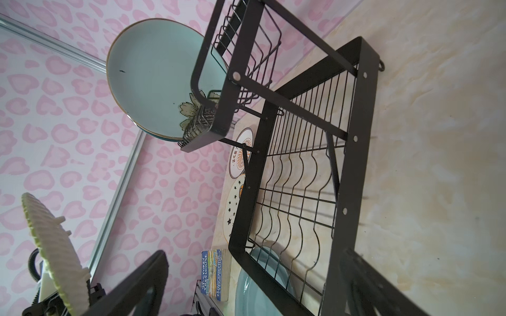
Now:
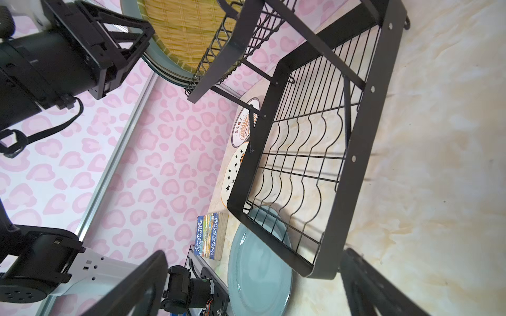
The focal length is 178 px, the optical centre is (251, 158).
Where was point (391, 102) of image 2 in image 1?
[375, 144]
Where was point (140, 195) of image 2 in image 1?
[142, 236]
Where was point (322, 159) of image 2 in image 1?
[316, 201]
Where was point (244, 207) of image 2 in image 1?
[246, 245]
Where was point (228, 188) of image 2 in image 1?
[229, 221]
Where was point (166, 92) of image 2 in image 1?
hidden
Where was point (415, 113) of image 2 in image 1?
[399, 159]
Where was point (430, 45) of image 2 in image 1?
[405, 89]
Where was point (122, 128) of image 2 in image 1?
[121, 171]
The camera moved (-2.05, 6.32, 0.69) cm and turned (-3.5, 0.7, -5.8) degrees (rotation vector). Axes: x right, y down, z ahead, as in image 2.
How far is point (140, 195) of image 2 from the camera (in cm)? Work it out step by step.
Same point in image 1: (142, 236)
Lens distortion: small, but non-square pixels can throw off triangulation
Depth ≈ 72.4 cm
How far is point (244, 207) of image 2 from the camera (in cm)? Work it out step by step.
Same point in image 1: (246, 245)
Lens distortion: small, but non-square pixels can throw off triangulation
Depth ≈ 49.2 cm
